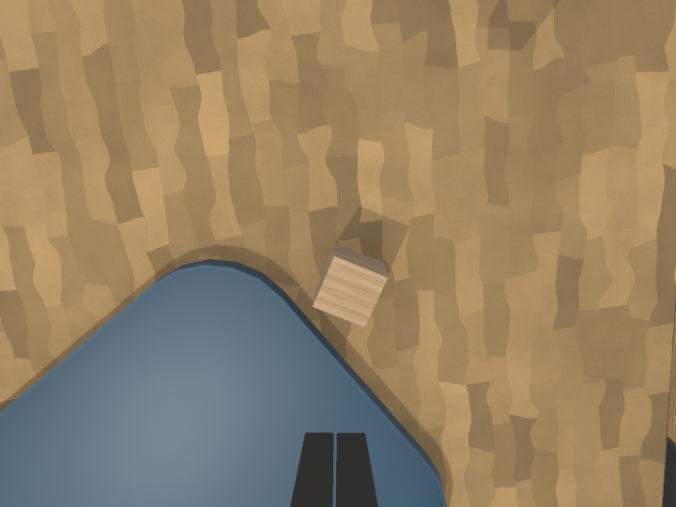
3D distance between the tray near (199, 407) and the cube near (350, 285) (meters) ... 0.14
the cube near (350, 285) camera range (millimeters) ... 299
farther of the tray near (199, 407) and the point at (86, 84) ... tray near (199, 407)
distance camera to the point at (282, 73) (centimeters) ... 30
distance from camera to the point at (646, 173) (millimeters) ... 313
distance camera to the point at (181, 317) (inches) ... 13
